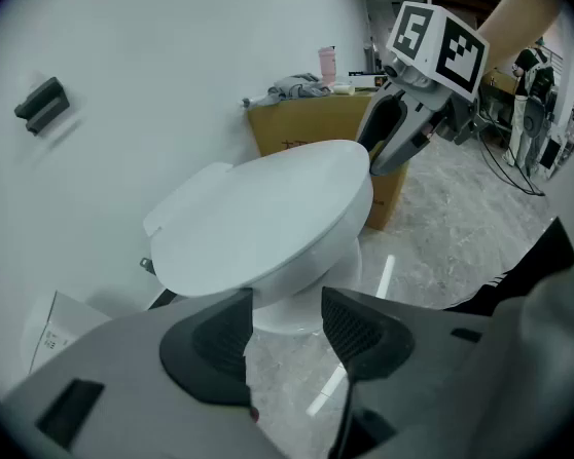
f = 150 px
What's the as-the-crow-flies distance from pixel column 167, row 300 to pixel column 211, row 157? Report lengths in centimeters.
86.6
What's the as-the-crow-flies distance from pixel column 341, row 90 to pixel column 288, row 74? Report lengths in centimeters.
58.4
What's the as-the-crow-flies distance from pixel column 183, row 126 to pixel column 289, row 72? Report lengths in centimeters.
85.3
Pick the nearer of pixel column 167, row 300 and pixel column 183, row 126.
pixel column 183, row 126
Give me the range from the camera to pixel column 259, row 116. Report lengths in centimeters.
69.5
